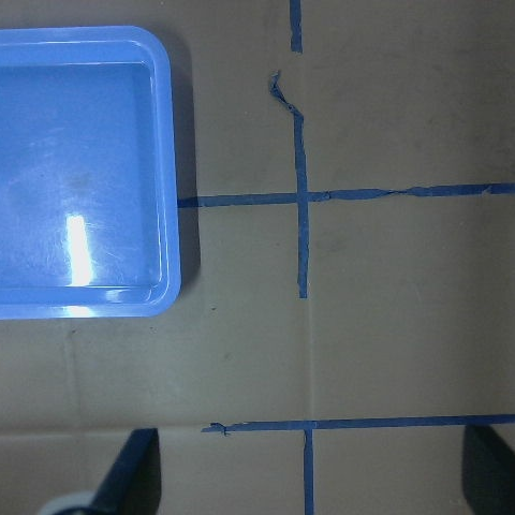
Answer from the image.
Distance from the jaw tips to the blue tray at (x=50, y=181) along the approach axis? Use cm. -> 34.2 cm
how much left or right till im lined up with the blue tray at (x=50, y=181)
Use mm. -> left 230 mm
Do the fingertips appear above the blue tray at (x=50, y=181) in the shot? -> no
